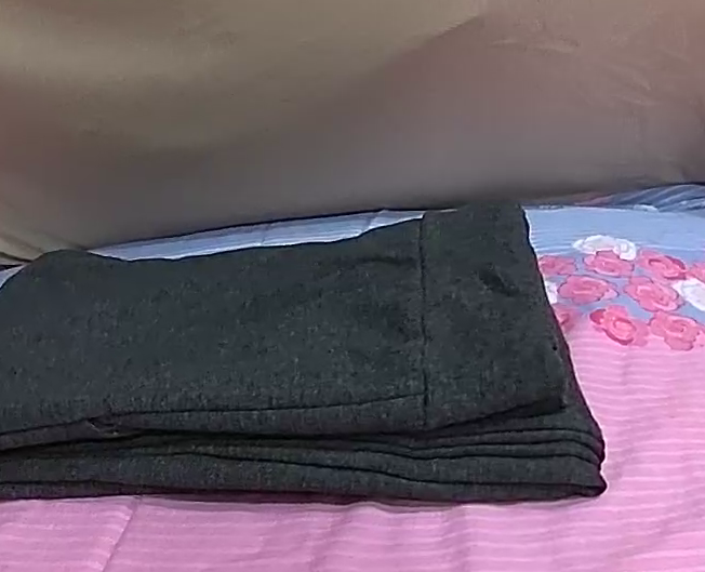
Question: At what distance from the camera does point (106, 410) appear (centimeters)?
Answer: 22.6 centimeters

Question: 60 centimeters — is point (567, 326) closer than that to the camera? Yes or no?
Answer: yes

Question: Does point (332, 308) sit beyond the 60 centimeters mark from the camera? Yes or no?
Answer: no

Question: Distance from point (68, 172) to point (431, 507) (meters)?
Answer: 0.360 meters

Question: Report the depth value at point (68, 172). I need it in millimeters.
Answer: 437 millimeters

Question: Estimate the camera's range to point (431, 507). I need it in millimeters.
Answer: 206 millimeters

